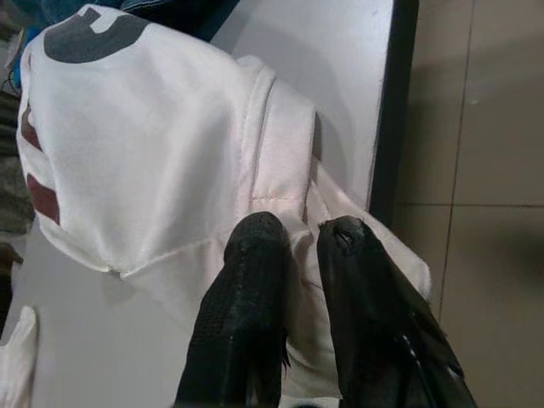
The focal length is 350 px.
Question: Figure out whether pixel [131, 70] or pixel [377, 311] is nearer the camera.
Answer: Pixel [377, 311] and pixel [131, 70] differ in depth, and the closer of them is pixel [377, 311].

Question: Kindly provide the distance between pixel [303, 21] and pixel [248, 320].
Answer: The distance separating pixel [303, 21] and pixel [248, 320] is roughly 13.4 centimetres.

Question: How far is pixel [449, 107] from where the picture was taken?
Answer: The estimated depth of pixel [449, 107] from the camera is 87.9 centimetres.

